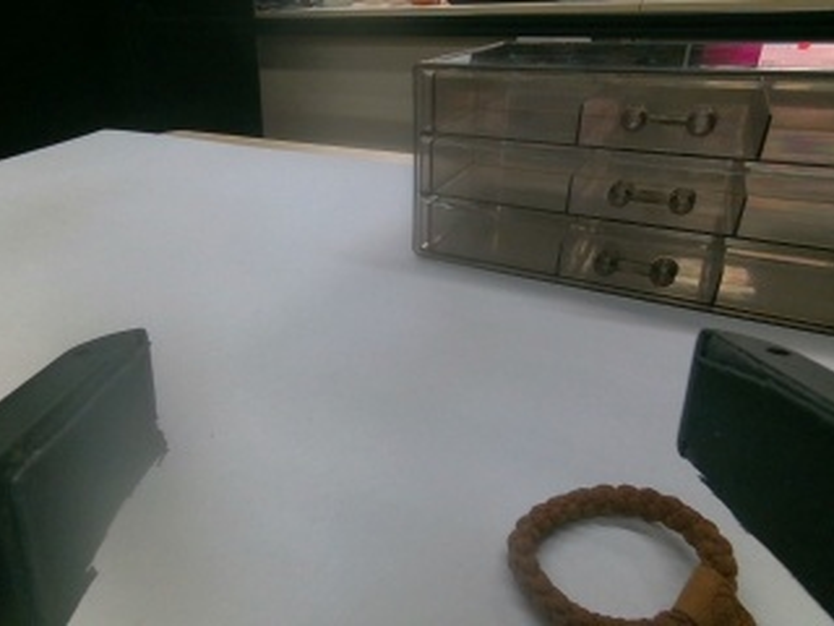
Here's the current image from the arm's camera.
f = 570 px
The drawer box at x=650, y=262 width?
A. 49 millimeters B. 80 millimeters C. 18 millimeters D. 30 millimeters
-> D
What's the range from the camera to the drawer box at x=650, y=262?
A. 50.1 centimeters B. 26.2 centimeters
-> B
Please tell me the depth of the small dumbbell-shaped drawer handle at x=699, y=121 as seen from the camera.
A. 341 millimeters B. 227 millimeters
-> B
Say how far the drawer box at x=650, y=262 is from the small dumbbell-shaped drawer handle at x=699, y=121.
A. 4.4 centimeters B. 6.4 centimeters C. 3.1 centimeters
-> B
